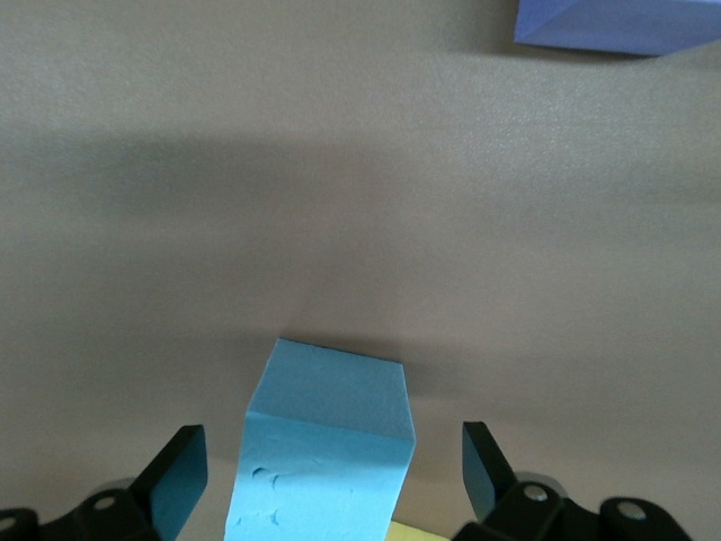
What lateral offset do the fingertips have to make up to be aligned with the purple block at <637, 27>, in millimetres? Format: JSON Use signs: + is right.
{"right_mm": 95}
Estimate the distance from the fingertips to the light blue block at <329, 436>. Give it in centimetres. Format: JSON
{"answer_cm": 1.3}
